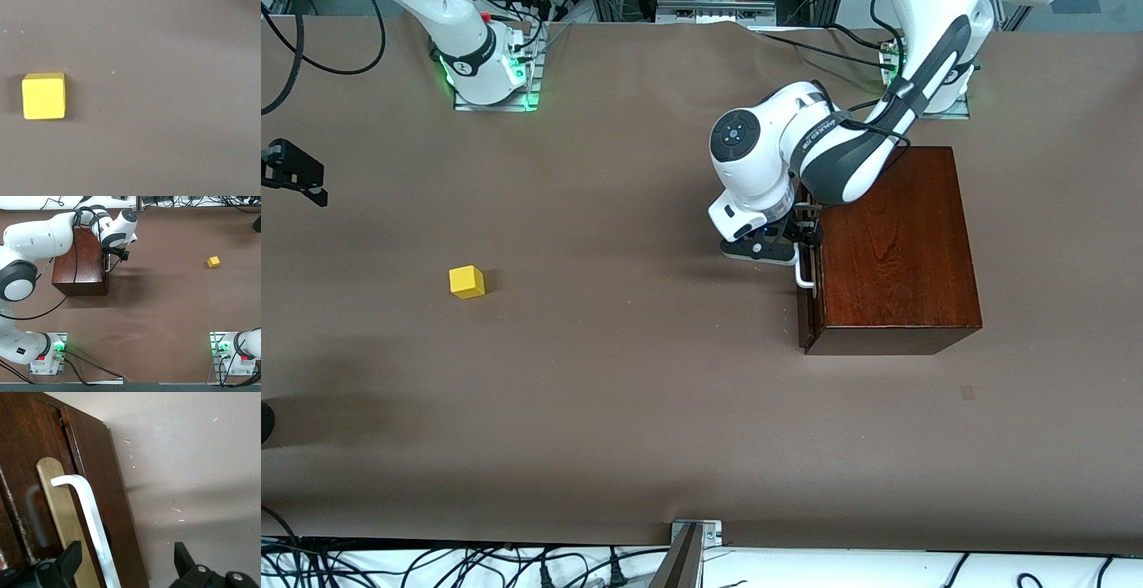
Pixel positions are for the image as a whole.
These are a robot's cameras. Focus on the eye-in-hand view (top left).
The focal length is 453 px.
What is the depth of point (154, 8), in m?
0.591
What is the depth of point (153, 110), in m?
0.607
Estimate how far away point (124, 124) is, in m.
0.609
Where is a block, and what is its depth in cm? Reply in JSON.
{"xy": [43, 98], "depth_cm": 55.0}
